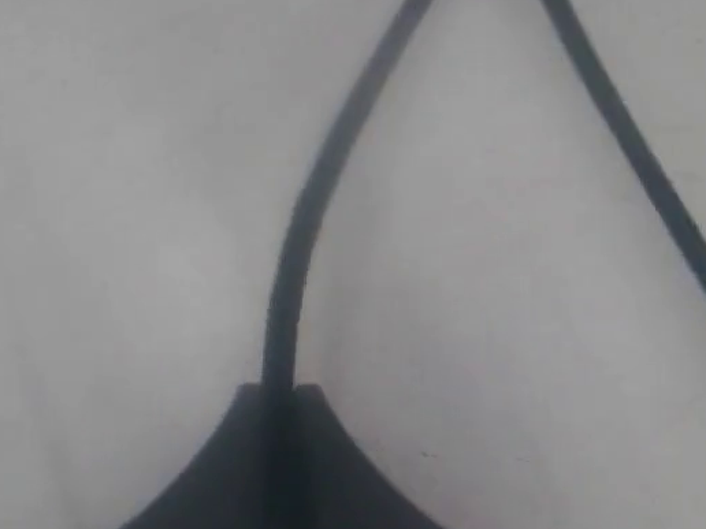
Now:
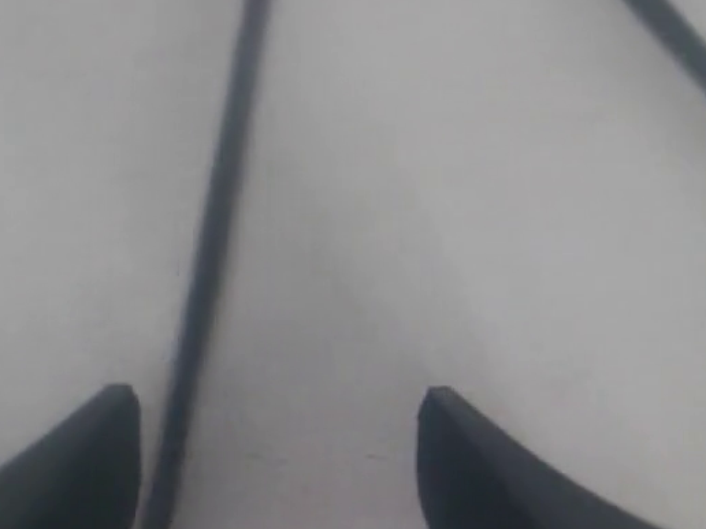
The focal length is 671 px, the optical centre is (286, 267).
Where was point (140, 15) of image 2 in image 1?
[325, 97]
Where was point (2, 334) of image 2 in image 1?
[224, 349]
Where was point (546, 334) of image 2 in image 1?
[663, 364]
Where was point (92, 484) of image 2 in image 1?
on the gripper
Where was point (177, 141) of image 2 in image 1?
[355, 199]
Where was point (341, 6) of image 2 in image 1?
[490, 86]
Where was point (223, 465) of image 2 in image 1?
[394, 458]
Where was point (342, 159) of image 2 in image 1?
[490, 215]
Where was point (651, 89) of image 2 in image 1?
out of view
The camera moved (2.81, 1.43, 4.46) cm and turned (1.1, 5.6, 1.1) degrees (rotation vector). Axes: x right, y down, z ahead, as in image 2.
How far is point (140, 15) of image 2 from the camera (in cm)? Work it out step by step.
Same point in image 1: (325, 97)
Lens distortion: small
With the camera's turn undone = (325, 97) rotated by (-1.1, -5.6, -1.1) degrees = (256, 111)
Shift in x = 256 - 140 = 116 px
Pixels from centre = 256 - 286 = -30 px
Depth = (focal length * move right - pixels from centre * move ahead) / shift = (671 * 2.81 - (-30) * 4.46) / 116 = (1885.51 - (-133.8)) / 116 = 2019.31 / 116 = 17.4 cm
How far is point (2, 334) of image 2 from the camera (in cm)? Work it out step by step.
Same point in image 1: (224, 349)
Lens distortion: small
With the camera's turn undone = (224, 349) rotated by (-1.1, -5.6, -1.1) degrees = (159, 365)
Shift in x = 159 - 2 = 157 px
Pixels from centre = 159 - 286 = -127 px
Depth = (focal length * move right - pixels from centre * move ahead) / shift = (671 * 2.81 - (-127) * 4.46) / 157 = (1885.51 - (-566.42)) / 157 = 2451.93 / 157 = 15.6 cm
